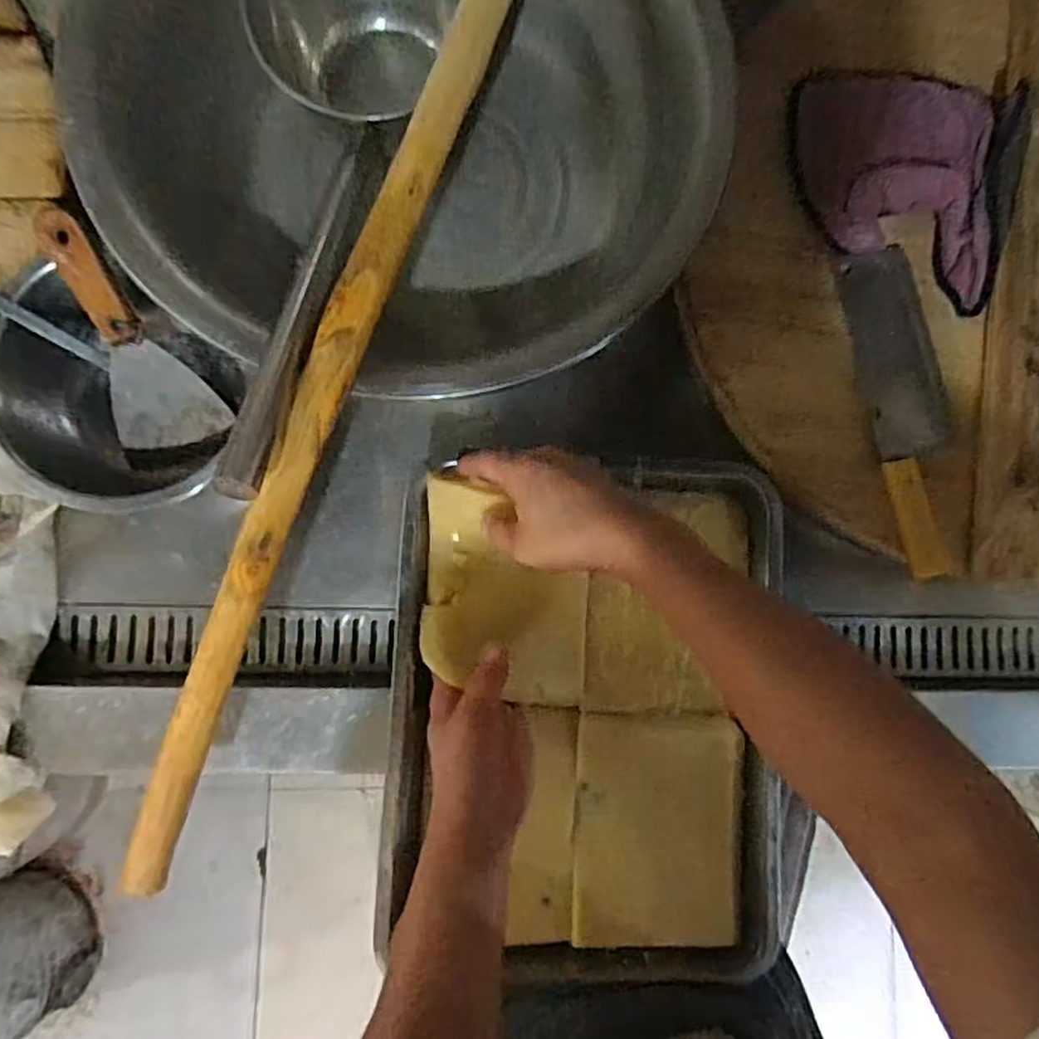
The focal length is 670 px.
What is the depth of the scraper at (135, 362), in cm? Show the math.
Edges: (36, 214), (217, 436)
True span ≈ 22.4 cm
Span in the image = √((217 - 36)² + (436 - 214)²) = 286 px
Distance from the camera = focal length · true span / span in the image = 670 · 22.4 / 286 = 52.5 cm
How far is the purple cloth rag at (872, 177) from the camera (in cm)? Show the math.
Edges: (960, 85), (960, 315)
True span ≈ 18.9 cm
Span in the image = 315 - 85 = 230 px
Distance from the camera = focal length · true span / span in the image = 670 · 18.9 / 230 = 55.1 cm
